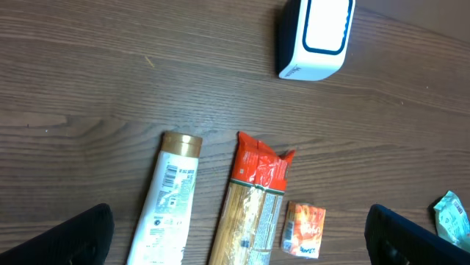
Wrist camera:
[request] How far is the tube at x=160, y=236 laterally from where the fingertips are, in meters? Format: JSON Positive means left.
[reply] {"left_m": 0.090}
[request] What depth would a depth sensor at the camera report for the tube at x=160, y=236, in meters? Format: JSON
[reply] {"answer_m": 0.285}
[request] Homework: in the wrist camera image, how far above or below the gripper axis is the tube at x=160, y=236, in meters? Format: JSON Count down as positive.
[reply] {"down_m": 0.164}
